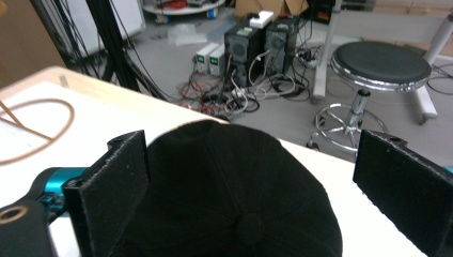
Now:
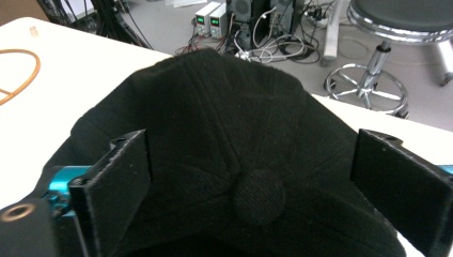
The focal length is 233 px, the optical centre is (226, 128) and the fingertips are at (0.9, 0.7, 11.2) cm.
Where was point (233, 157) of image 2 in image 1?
[235, 206]
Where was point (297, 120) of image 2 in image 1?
[277, 176]
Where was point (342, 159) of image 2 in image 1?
[306, 203]
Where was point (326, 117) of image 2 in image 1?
[298, 172]
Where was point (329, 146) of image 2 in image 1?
[298, 194]
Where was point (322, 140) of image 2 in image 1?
[293, 190]
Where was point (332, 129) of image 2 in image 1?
[301, 181]
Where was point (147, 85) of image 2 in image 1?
[176, 149]
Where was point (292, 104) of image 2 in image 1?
[274, 164]
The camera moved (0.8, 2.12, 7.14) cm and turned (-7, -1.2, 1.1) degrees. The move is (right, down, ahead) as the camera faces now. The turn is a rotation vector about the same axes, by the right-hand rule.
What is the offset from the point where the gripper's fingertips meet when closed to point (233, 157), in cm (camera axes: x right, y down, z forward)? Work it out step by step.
In image 1: (235, 206)
Lens distortion: small, but there's too little parallax to triangulate reliably
Estimated depth ~ 9.0 cm
Right of the camera = (x - centre x) * depth / focal length = (233 - 226) * 9.0 / 233 = 0.3 cm
Down from the camera = (y - centre y) * depth / focal length = (157 - 128) * 9.0 / 233 = 1.1 cm
Offset = (right, down, depth) - fingertips = (0.3, 1.1, 9.0) - (0.9, 0.7, 11.2) = (-0.6, 0.4, -2.2) cm
Between the fingers? yes
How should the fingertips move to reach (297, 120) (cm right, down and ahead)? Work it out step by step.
In image 1: (277, 176)
Lens distortion: small
Without the rotation = (277, 176) rotated by (7, 1.2, -1.1) degrees = (282, 146)
Parallax in y = 146 - 120 = 26 px
Pixels from centre = 146 - 128 = 18 px
Depth = (focal length * move down - pixels from centre * move ahead) / parallax = (233 * 2.12 - 18 * 7.14) / 26 = (493.96 - 128.52) / 26 = 365.44 / 26 = 14.1 cm
Right of the camera = (x - centre x) * depth / focal length = (297 - 226) * 14.1 / 233 = 4.3 cm
Down from the camera = (y - centre y) * depth / focal length = (120 - 128) * 14.1 / 233 = -0.5 cm
Offset = (right, down, depth) - fingertips = (4.3, -0.5, 14.1) - (0.9, 0.7, 11.2) = (3.4, -1.2, 2.9) cm
Between the fingers? no
